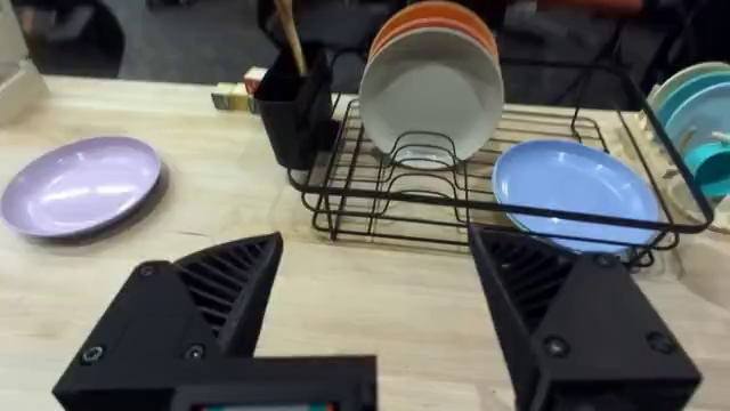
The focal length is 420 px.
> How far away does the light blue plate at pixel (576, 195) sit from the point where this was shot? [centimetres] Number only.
49.1
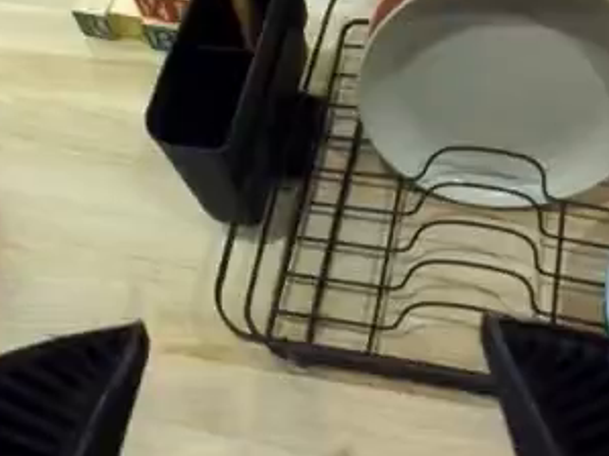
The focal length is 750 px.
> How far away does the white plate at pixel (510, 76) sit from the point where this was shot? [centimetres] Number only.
45.7
